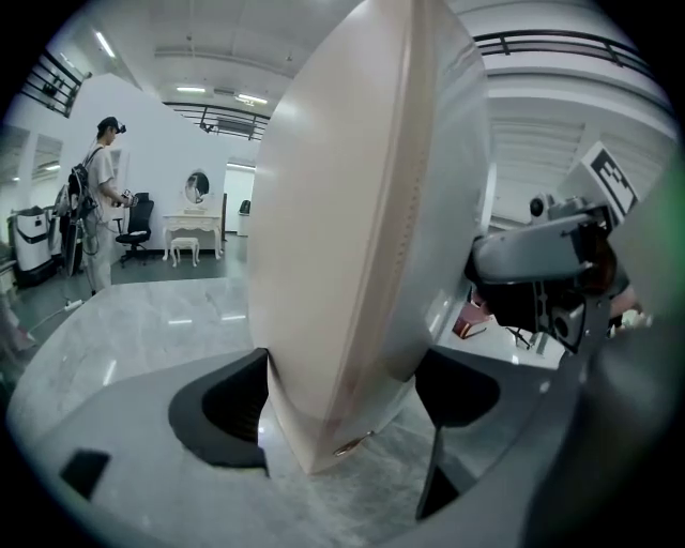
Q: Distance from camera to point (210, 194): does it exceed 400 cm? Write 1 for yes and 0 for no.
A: 0
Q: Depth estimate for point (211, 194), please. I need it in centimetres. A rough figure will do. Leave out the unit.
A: 238
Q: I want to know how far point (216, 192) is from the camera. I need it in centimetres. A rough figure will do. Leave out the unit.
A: 243
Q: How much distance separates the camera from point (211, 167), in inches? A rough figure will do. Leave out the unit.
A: 88
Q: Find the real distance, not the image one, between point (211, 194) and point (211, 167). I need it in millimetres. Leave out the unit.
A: 535
